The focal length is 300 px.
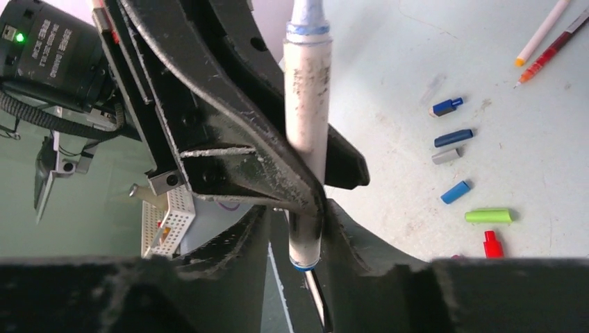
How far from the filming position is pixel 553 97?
0.966ft

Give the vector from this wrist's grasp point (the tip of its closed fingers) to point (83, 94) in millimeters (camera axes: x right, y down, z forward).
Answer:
(-130, -62, 32)

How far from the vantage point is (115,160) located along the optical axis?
176.5cm

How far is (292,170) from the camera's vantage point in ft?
0.334

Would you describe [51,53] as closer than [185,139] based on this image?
No

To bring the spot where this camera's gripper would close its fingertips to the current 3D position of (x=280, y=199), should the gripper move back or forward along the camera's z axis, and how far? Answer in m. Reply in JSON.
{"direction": "back", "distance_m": 0.034}

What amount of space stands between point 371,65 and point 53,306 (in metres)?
0.531

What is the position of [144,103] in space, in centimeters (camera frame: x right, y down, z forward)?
(-7.3, -3.0, 14.3)

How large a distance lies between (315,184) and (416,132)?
1.124 ft

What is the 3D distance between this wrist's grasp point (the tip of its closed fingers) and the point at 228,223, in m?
0.610

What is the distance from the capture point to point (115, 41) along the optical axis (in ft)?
0.442

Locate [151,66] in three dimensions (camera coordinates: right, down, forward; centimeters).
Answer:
(-6.2, -4.3, 12.6)

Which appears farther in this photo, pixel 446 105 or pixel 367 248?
pixel 446 105

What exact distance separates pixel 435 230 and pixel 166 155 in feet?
1.015

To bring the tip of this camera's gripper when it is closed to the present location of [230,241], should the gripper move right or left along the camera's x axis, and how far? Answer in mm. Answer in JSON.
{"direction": "left", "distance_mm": 19}

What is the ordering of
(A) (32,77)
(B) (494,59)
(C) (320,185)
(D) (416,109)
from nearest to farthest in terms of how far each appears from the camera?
(C) (320,185) → (A) (32,77) → (B) (494,59) → (D) (416,109)

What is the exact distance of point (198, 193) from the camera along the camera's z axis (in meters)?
0.145

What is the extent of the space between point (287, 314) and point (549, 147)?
41.5 cm

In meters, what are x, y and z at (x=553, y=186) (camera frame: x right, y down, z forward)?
(0.238, 0.018, 0.274)

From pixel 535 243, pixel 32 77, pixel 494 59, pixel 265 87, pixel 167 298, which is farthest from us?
pixel 494 59

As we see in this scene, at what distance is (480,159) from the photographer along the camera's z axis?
33.0 cm

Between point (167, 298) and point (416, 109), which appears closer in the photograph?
point (167, 298)

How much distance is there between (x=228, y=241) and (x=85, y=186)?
1.964m

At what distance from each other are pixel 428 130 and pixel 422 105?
40 mm

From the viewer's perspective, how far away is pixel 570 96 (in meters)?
0.284

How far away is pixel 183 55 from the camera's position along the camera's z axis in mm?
120

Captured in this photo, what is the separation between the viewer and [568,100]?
285 mm
